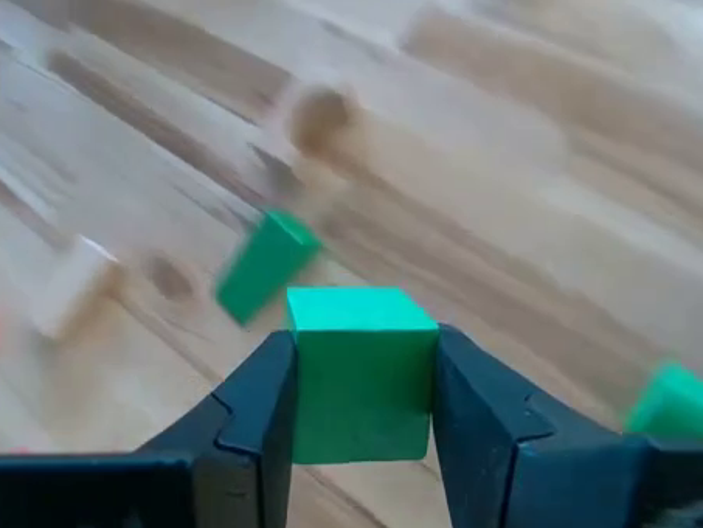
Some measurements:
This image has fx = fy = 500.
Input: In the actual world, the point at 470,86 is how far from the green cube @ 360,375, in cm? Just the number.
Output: 24.3
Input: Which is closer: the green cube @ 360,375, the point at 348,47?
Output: green cube @ 360,375
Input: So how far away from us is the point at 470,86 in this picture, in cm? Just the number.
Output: 29.9
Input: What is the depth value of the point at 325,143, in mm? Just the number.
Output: 307
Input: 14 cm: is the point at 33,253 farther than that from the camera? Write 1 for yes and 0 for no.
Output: 1
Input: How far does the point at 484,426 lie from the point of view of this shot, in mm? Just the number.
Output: 75
